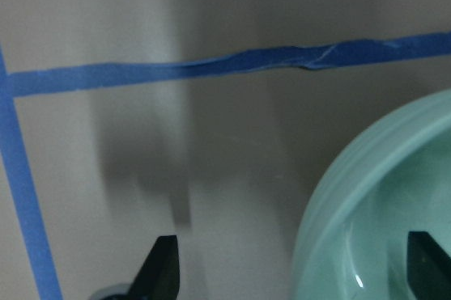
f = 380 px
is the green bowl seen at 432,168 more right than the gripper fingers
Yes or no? yes
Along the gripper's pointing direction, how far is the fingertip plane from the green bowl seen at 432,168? 0.5cm
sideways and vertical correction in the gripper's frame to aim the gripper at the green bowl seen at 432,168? right: 6.1cm, up: 3.1cm
